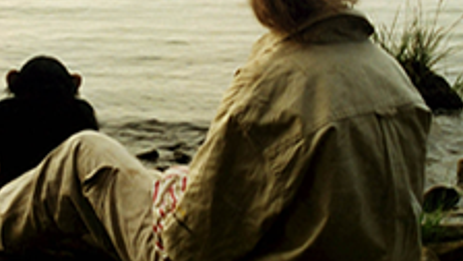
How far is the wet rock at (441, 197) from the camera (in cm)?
673.8
